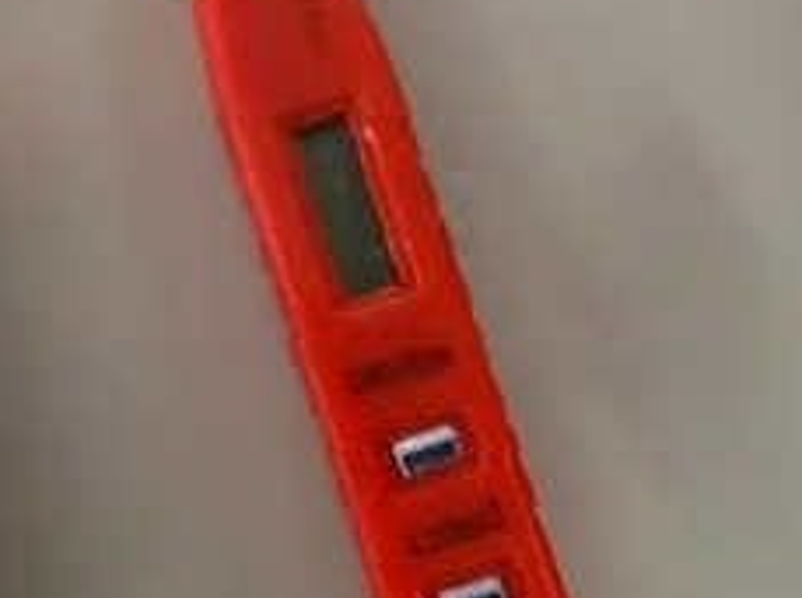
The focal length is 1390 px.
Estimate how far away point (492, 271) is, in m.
0.142
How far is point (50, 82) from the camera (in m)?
0.139
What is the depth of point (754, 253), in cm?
14.3
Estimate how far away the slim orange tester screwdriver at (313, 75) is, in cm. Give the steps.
Physical size ≈ 1.7 cm
Opposite edges: (219, 106), (382, 53)
Size in the image = √((382 - 219)² + (106 - 53)²) = 171 px
Depth = focal length × physical size / size in the image = 1390 × 1.7 / 171 = 13.8 cm
